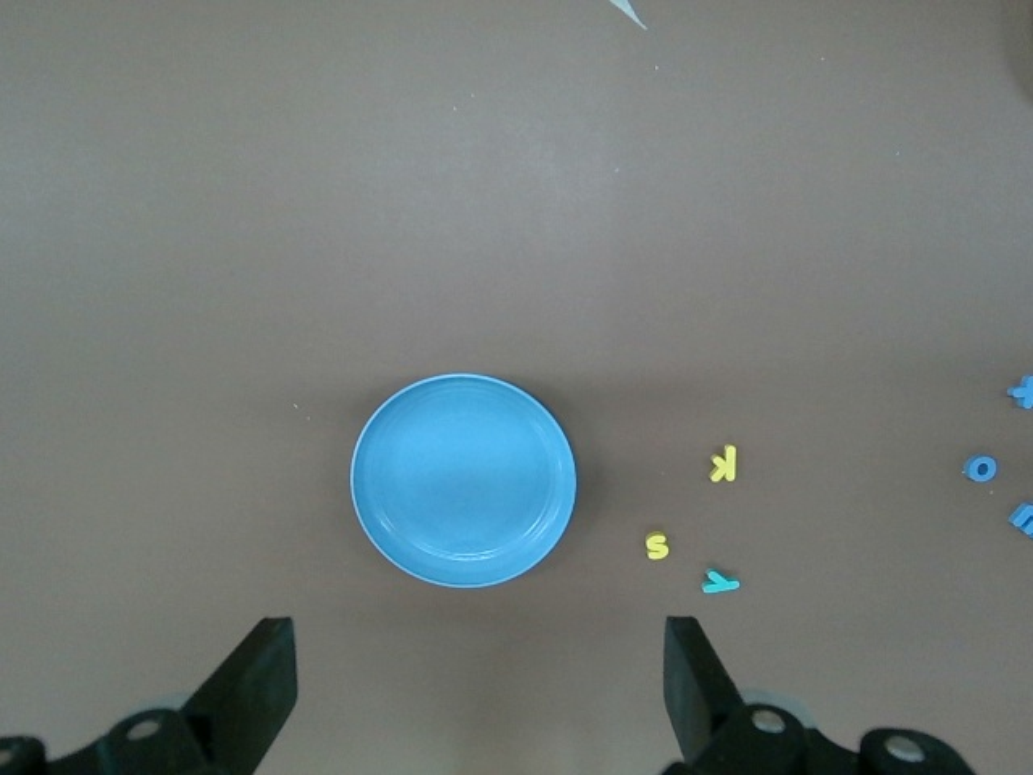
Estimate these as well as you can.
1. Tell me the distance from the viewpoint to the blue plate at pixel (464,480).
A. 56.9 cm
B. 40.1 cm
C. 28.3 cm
A
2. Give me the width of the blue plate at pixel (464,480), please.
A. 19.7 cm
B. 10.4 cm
A
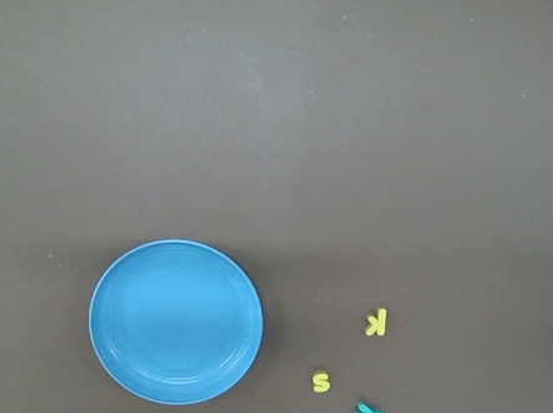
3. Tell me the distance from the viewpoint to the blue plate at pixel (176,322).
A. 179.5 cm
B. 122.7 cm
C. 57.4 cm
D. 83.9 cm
C
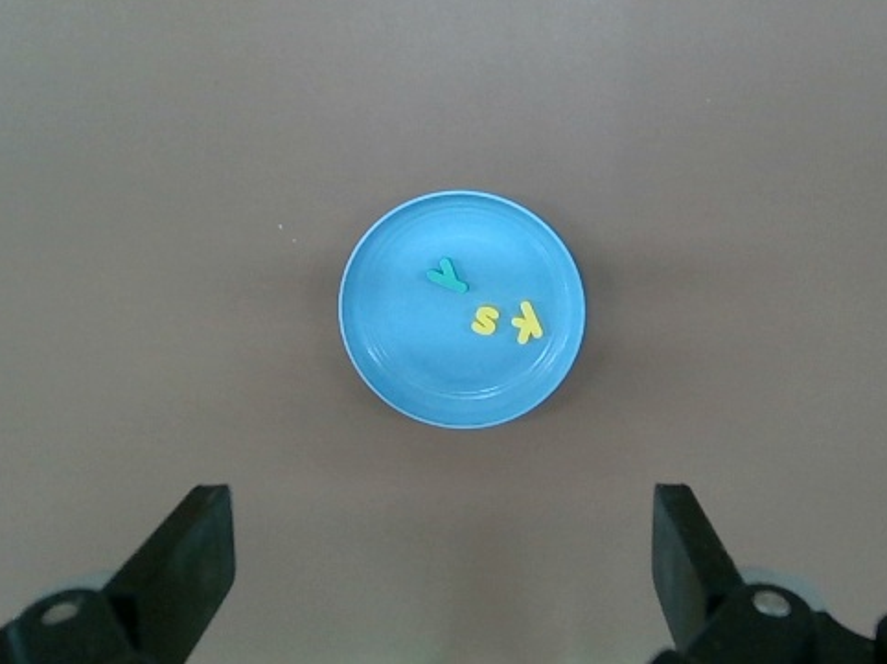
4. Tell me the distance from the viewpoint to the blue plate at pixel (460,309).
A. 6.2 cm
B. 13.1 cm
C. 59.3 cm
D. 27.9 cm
C
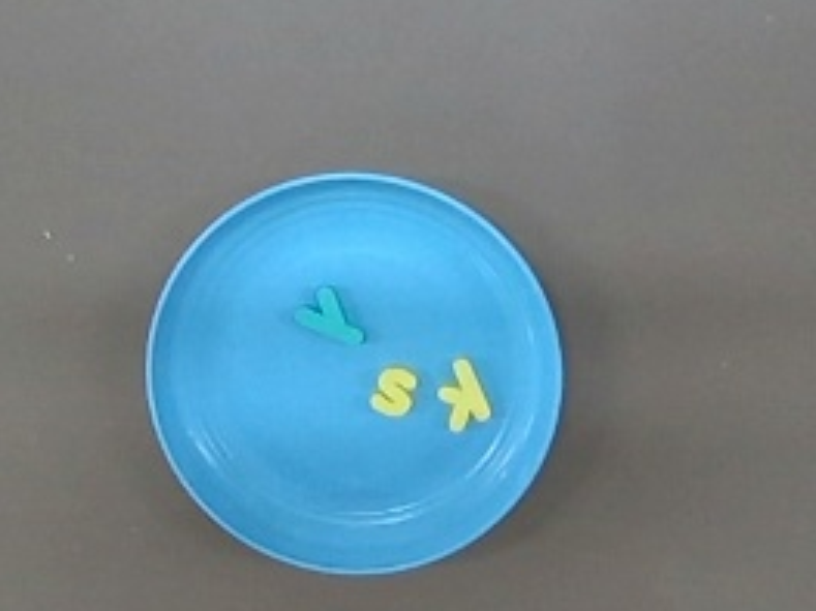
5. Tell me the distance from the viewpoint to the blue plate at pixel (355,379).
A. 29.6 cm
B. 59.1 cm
B
